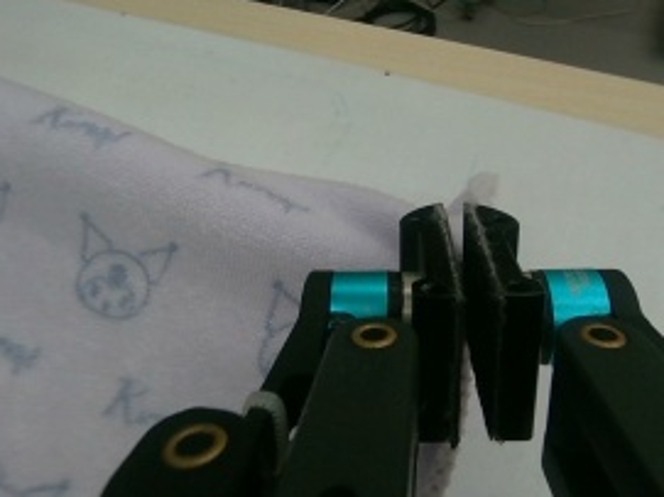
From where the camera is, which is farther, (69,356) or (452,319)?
(69,356)

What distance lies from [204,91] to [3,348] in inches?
6.80

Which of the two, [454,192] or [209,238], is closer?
[209,238]

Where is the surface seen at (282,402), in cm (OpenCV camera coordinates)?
(-0.6, 2.0, 7.0)

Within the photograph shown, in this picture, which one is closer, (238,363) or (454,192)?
(238,363)

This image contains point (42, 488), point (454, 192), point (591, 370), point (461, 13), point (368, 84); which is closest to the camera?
point (591, 370)

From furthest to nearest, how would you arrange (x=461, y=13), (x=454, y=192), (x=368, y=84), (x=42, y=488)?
(x=461, y=13), (x=368, y=84), (x=454, y=192), (x=42, y=488)

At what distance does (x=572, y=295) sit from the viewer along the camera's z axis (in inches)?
3.07

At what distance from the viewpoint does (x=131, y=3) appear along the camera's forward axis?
0.424 meters

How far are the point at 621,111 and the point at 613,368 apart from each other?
0.292m

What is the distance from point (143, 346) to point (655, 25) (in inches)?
65.42

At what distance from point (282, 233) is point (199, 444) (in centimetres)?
13.0

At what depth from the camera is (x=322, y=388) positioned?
0.061 m

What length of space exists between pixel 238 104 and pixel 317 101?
44mm

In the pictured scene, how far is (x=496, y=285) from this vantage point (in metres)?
0.077

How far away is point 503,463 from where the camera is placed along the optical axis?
17.6 cm

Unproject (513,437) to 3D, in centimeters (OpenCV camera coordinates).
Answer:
(2.9, 3.0, 8.1)

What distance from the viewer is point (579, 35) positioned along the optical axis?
1379 mm

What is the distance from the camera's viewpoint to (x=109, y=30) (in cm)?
36.9

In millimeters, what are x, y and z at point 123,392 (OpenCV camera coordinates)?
(-71, 50, 197)

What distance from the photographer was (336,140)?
0.920ft

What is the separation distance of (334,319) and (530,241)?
0.562 feet

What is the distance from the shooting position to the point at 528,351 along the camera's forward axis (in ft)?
0.251
